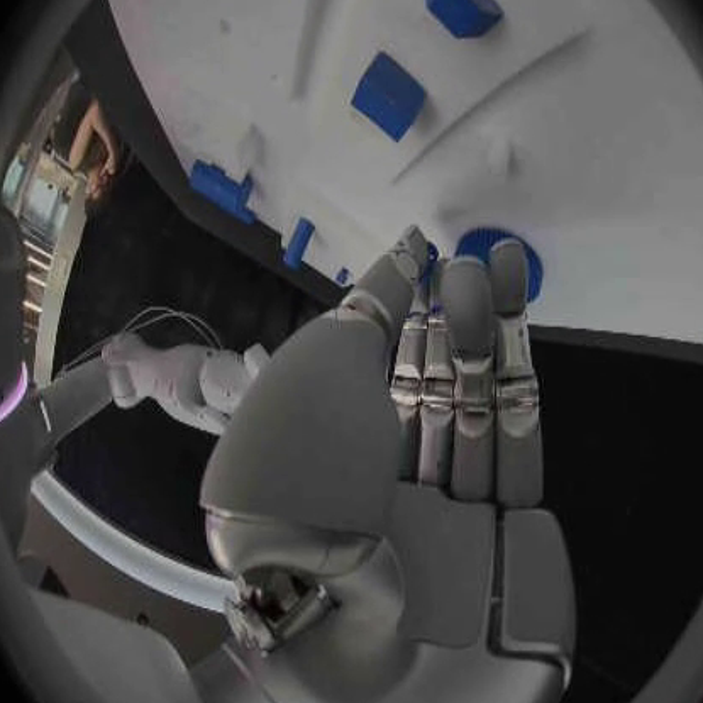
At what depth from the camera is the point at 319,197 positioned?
0.17 meters

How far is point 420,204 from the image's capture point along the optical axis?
12.6cm

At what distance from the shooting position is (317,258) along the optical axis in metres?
0.28

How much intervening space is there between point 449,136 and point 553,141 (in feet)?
0.14

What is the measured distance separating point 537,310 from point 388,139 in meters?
0.15

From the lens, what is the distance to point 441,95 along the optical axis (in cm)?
5.7

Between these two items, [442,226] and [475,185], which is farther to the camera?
[442,226]

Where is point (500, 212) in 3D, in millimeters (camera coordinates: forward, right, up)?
(97, 78, 59)

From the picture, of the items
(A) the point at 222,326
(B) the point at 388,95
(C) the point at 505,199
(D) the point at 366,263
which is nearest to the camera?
(B) the point at 388,95

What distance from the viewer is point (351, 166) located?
0.401 ft

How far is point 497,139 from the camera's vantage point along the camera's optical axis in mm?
65

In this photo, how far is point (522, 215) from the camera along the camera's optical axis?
0.09 m

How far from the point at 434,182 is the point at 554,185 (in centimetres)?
6.1

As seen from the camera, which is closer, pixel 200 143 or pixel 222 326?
pixel 200 143

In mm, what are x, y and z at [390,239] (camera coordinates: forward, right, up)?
(180, 31, 74)

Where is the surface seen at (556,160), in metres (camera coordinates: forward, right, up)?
(0.055, 0.078, 0.060)

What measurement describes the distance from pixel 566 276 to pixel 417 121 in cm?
11.6

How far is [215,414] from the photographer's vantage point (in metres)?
0.31

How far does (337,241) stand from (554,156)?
0.613ft

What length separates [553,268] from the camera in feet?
0.34

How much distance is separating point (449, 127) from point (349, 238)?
0.14 meters

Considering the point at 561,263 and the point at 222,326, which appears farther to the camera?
the point at 222,326

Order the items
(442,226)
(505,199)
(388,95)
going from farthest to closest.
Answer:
(442,226) > (505,199) > (388,95)
